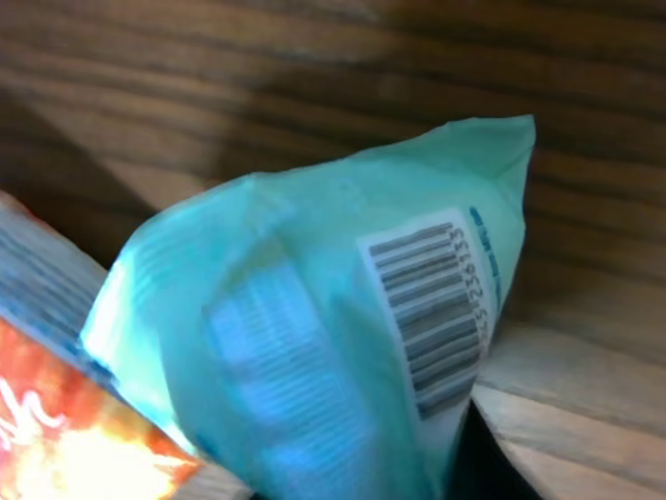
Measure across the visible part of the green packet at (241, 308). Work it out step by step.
Real size: about 5.6 cm
Edges: (93, 308), (500, 308)
Size in pixels = 500 - 93 = 407 px
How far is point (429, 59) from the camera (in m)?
0.07
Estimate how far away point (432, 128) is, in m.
0.08
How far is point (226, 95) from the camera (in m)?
0.08
